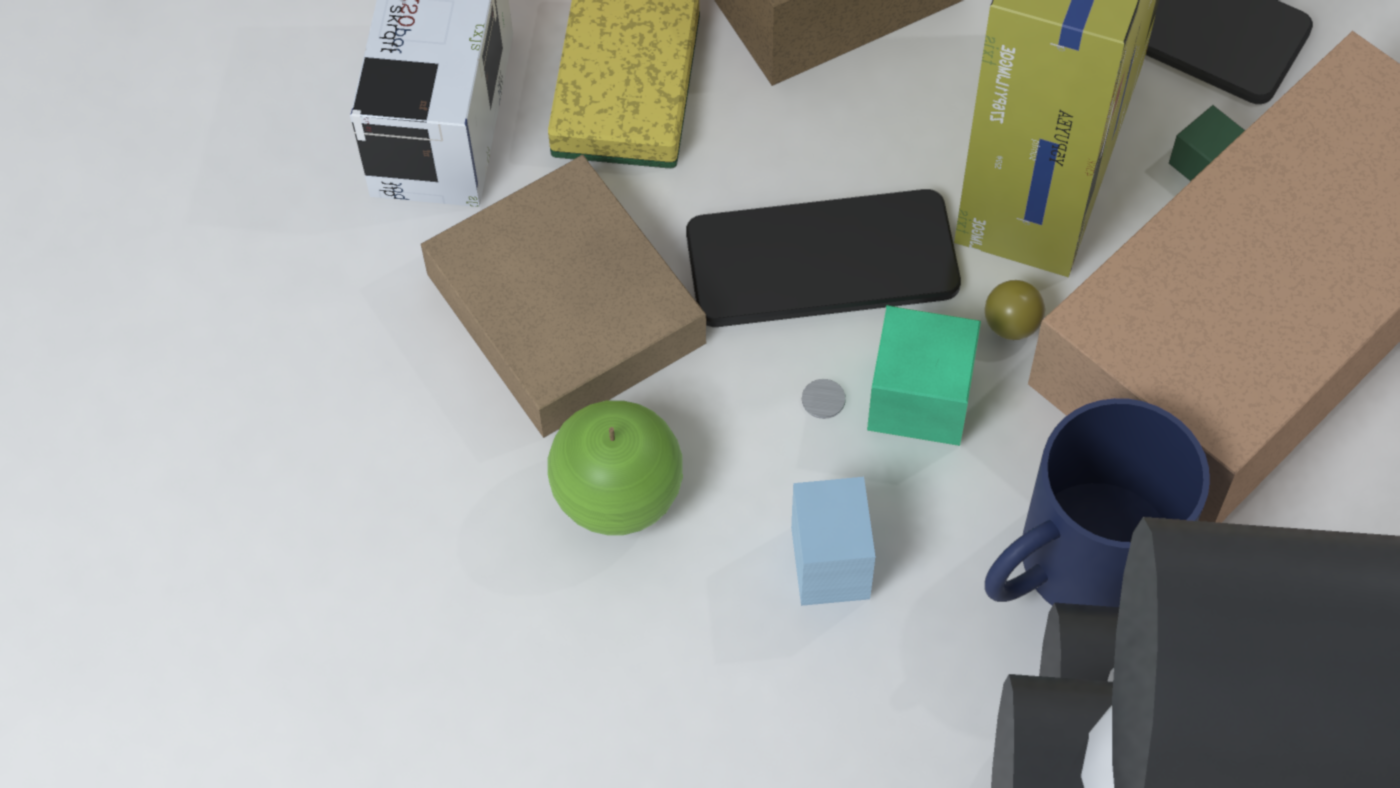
The sponge at pixel (624, 81) lies at a distance from the box at pixel (1047, 123) of about 0.26 metres.
The depth of the phone at pixel (822, 257) is 1.28 metres.
The box at pixel (1047, 123) sits 1.17 metres from the camera.
A string stretched from the mug at pixel (1105, 495) to the phone at pixel (822, 257) would measure 0.20 metres.
The segment joining pixel (884, 694) and pixel (1285, 55) has a length of 0.45 metres.
Between pixel (428, 193) and pixel (1019, 255), the distance is 0.32 metres.
Seen from the camera, pixel (428, 193) lies at a depth of 1.31 metres.
Seen from the camera, pixel (1269, 173) lies further off than pixel (1108, 670) by about 0.22 metres.
